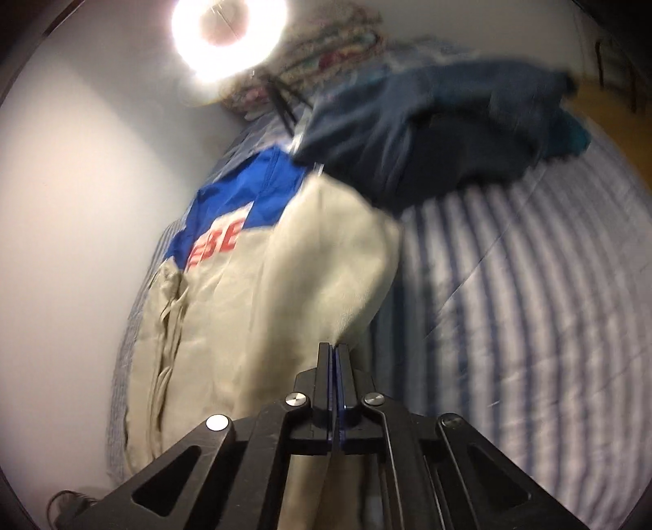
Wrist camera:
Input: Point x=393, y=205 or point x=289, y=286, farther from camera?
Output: point x=393, y=205
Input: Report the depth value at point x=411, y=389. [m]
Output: approx. 0.143 m
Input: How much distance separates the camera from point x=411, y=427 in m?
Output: approx. 0.062 m
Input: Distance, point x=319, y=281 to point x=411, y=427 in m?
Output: approx. 0.094 m
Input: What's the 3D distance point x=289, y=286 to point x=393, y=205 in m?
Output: approx. 0.132 m
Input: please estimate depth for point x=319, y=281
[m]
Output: approx. 0.140 m
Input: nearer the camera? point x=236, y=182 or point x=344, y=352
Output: point x=344, y=352
